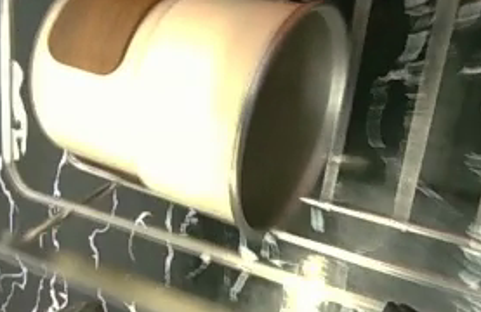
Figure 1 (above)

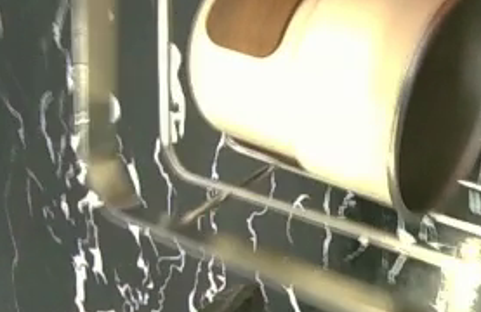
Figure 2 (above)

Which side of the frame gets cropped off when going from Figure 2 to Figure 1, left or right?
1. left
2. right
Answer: 1.
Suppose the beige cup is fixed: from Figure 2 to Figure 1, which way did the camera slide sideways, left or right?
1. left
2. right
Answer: 2.
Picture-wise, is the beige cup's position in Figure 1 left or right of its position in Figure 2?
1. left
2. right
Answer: 1.
